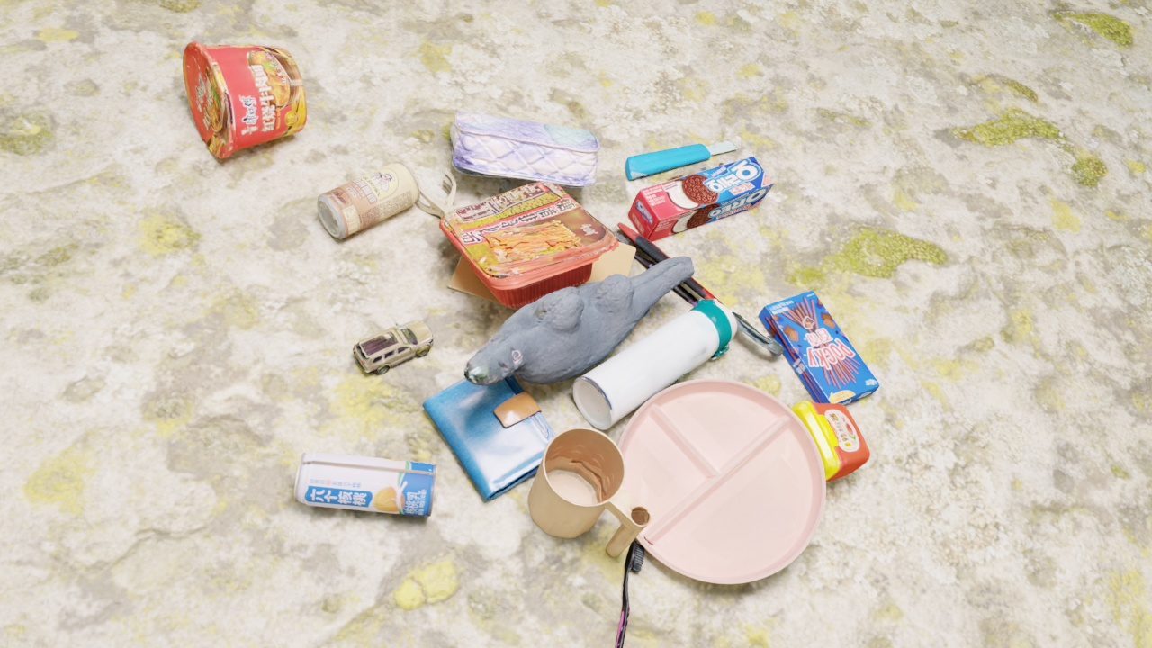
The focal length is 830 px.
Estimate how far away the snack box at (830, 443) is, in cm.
96.0
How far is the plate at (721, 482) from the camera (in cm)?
90.6
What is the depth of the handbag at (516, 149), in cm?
108.9
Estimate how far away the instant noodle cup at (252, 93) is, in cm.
102.6
